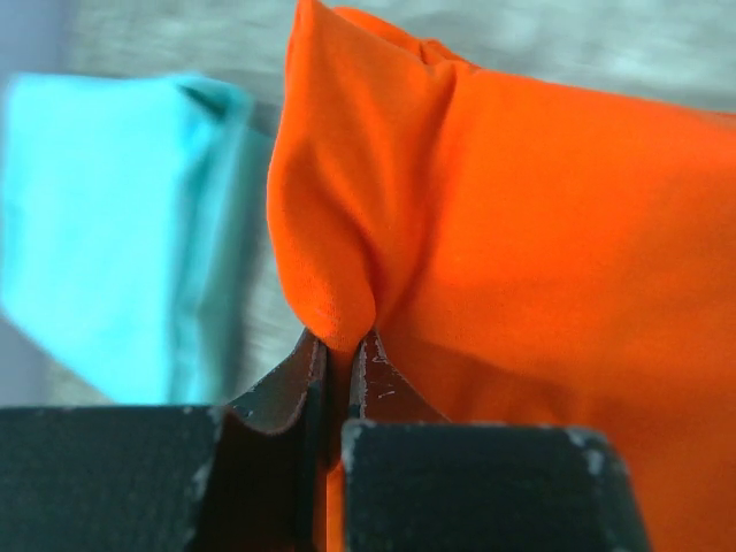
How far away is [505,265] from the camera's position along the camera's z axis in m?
0.144

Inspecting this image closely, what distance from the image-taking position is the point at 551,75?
0.542 feet

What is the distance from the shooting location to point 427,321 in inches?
6.01

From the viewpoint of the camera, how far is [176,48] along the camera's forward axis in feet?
0.923

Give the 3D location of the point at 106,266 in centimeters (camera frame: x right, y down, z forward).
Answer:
(-14.6, -0.7, 25.1)

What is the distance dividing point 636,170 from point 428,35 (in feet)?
0.355

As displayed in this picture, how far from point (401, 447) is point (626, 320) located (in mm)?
123

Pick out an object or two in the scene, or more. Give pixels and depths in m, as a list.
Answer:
- orange cloth [516,230]: 0.144 m
- teal shirt [102,219]: 0.256 m

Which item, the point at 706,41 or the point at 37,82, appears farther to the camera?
the point at 37,82

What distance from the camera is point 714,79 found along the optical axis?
0.460ft

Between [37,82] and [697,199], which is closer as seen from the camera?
[697,199]

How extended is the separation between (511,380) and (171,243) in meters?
0.167

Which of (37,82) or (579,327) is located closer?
(579,327)

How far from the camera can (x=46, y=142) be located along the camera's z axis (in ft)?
0.980

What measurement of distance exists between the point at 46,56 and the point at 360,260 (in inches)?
16.02

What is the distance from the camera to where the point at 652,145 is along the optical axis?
0.130 metres

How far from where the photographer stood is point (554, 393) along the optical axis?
0.455ft

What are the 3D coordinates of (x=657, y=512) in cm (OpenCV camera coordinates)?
(8.2, 6.5, 12.5)
